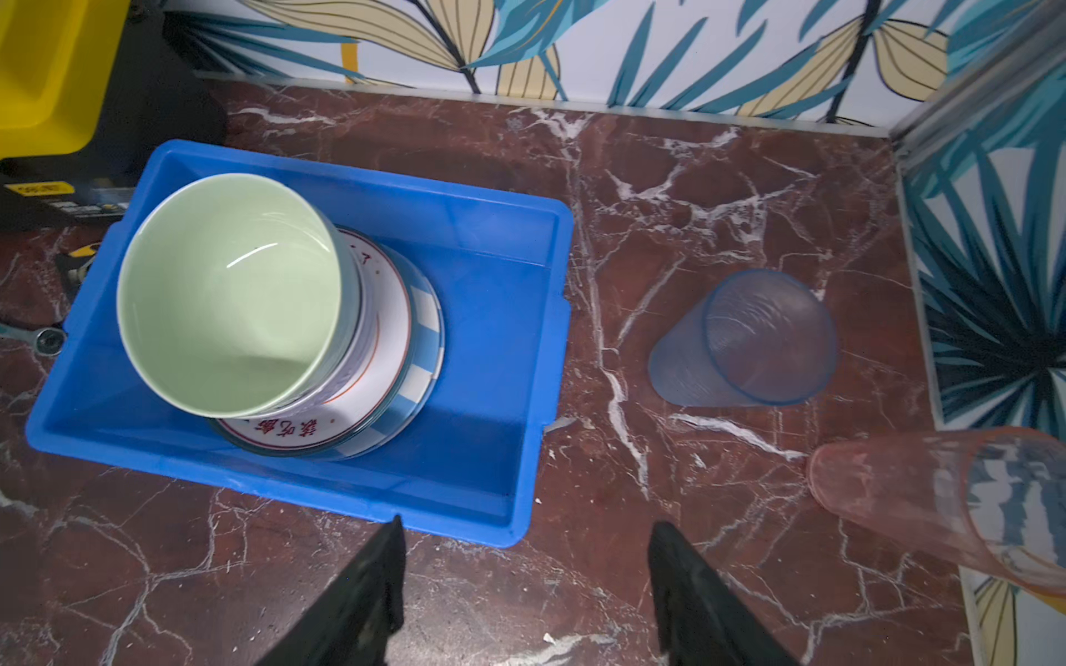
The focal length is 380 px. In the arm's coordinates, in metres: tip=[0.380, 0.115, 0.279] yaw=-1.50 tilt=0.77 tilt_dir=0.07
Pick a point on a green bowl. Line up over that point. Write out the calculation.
Green bowl: pixel (231, 295)
Where the gripper would land: (519, 485)
Gap right in the image ≈ -0.233 m
Gap up in the image ≈ 0.136 m
Image right, in the arm's axes = (cos(yaw), sin(yaw)) = (cos(-1.50), sin(-1.50)) = (0.071, -0.997)
Image up, in the arm's axes = (-sin(yaw), cos(yaw)) = (0.997, 0.071)
Move = gap right × image right + gap up × image up = -0.233 × (0.071, -0.997) + 0.136 × (0.997, 0.071) = (0.119, 0.242) m
Goal = tip + move = (0.380, 0.115) + (0.119, 0.242) = (0.499, 0.357) m
Length of the move = √(0.119² + 0.242²) = 0.270 m
Lined up before the move (within 0.02 m)? 0.270 ≥ 0.02, so no
